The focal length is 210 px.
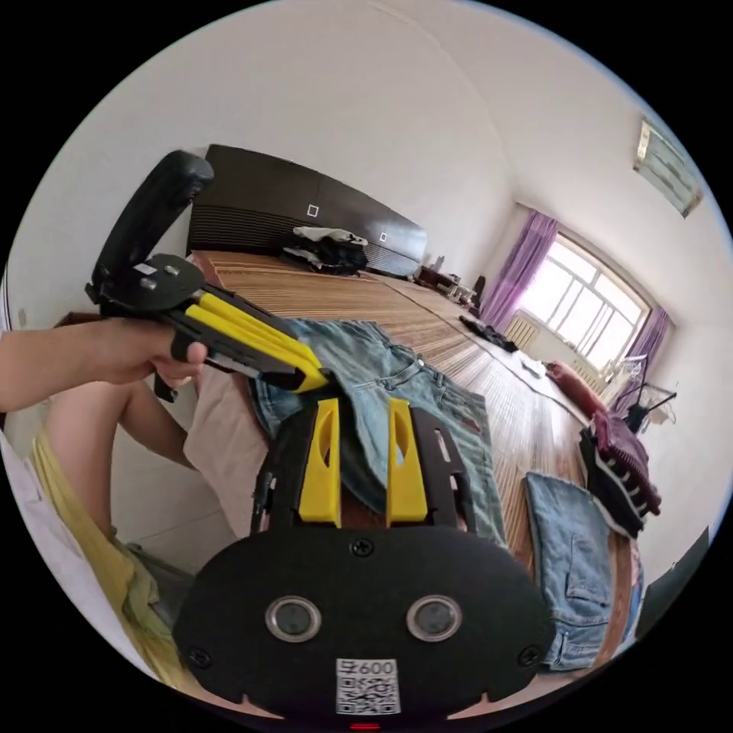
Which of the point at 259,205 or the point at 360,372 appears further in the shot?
the point at 259,205

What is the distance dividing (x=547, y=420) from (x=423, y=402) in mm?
1070

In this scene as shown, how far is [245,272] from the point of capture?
1.134m

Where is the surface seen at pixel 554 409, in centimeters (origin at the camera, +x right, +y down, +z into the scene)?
(153.7, 26.8, 129.2)

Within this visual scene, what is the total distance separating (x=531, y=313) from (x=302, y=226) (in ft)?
21.323

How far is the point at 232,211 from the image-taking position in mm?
1467

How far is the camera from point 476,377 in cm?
112.0

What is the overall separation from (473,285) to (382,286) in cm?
550.3

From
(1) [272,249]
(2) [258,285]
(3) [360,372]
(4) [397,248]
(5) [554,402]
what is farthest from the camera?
(4) [397,248]

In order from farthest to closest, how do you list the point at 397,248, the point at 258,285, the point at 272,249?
the point at 397,248
the point at 272,249
the point at 258,285

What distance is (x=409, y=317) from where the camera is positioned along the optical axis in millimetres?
1501

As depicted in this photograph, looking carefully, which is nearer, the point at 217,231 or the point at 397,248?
the point at 217,231

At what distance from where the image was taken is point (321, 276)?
1.595 meters

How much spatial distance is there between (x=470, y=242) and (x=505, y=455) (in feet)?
18.652

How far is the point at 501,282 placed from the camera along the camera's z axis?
5384mm

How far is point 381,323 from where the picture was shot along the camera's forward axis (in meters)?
1.184

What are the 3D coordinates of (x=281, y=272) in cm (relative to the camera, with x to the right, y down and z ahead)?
(-56.7, -73.0, 135.7)

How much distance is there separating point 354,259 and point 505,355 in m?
1.732

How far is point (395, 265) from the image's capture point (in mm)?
3343

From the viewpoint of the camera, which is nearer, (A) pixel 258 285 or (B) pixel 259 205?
(A) pixel 258 285

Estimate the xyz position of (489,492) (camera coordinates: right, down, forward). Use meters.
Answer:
(0.366, 0.335, 0.502)

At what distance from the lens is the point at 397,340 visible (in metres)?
1.079

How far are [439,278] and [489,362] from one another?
307.9 cm
